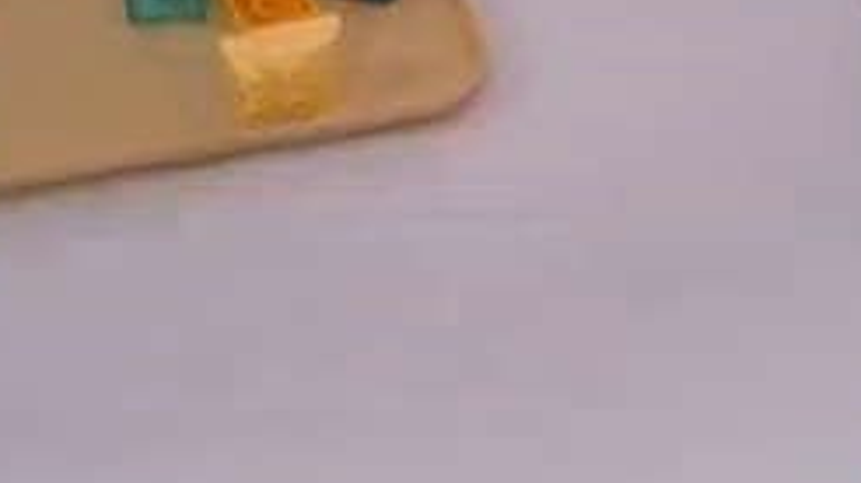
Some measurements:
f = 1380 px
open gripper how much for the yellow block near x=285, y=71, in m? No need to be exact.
Approximately 0.04 metres.
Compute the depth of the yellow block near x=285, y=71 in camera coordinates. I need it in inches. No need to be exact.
I'd estimate 21 inches.
